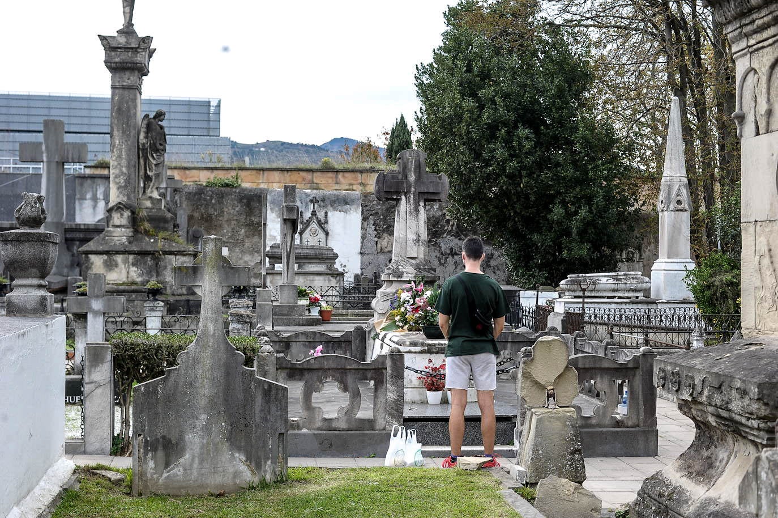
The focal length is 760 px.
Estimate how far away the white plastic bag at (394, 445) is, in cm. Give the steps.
Endpoints: (394, 425), (394, 466)
Actual size ~ 33.9 cm
Size in the image = 466 - 425 = 41 px
Depth = focal length * actual size / size in the image = 760 * 33.9 / 41 = 628.4 cm
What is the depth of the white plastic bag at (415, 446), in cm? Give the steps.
Endpoints: (409, 429), (415, 466)
Actual size ~ 30.3 cm
Size in the image = sqrt((415 - 409)**2 + (466 - 429)**2) = 37 px
Depth = focal length * actual size / size in the image = 760 * 30.3 / 37 = 622.4 cm
